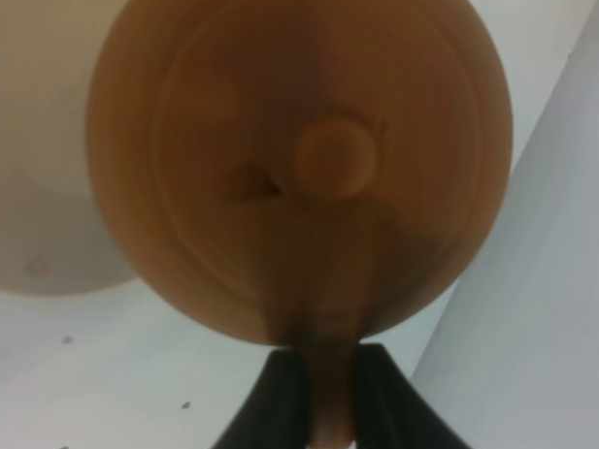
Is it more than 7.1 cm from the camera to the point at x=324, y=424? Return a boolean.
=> True
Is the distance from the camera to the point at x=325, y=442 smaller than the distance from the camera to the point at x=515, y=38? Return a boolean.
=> True
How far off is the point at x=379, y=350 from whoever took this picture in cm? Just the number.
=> 11.1
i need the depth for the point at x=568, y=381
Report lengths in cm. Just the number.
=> 39.2
